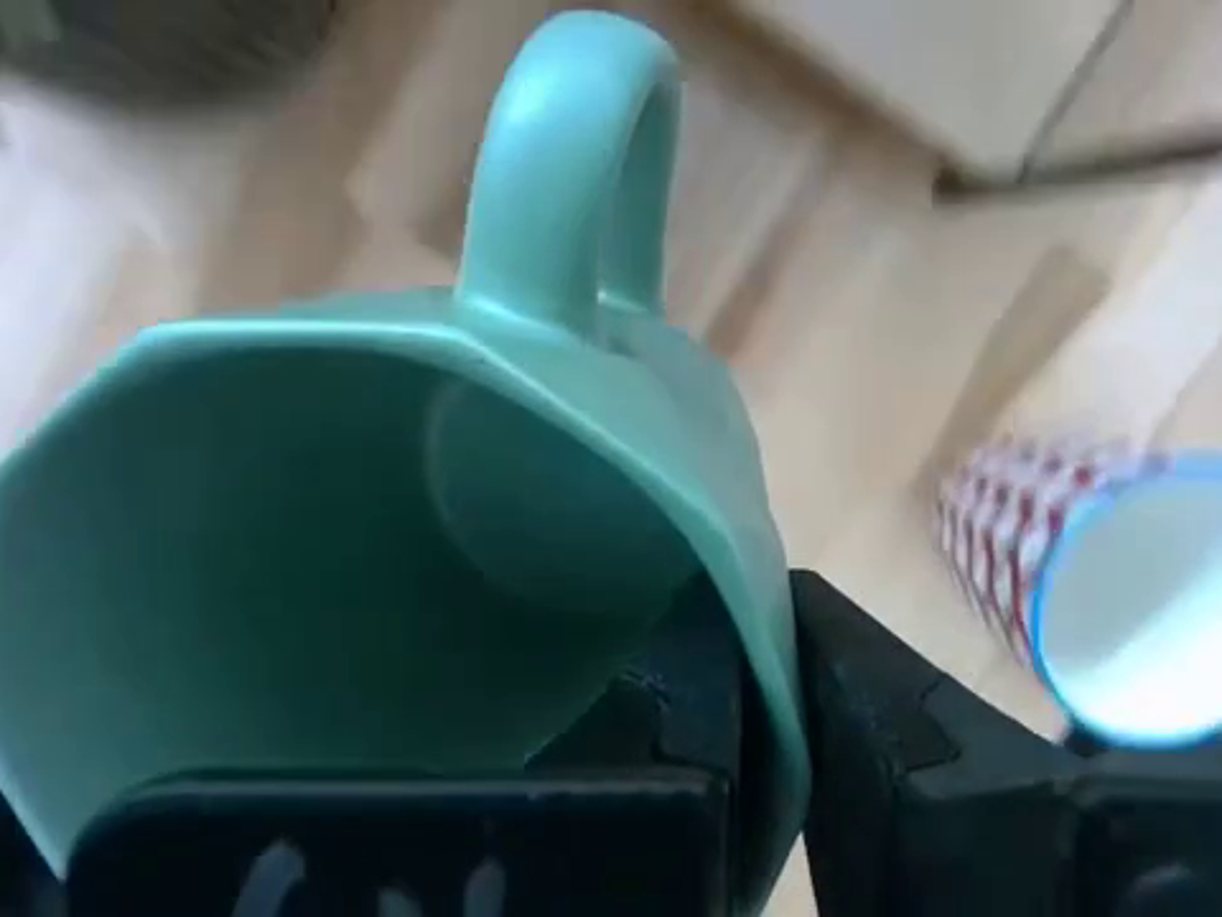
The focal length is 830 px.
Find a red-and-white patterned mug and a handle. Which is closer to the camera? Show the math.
Red-and-white patterned mug: at (1131, 556), depth ≈ 24.0 cm
Handle: at (576, 154), depth ≈ 8.1 cm
Compare the depths: 8.1 < 24.0
Answer: handle
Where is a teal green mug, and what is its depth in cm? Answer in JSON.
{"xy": [344, 533], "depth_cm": 13.0}
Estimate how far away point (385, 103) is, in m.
0.281
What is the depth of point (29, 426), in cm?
29.2
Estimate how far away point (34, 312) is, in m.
0.284
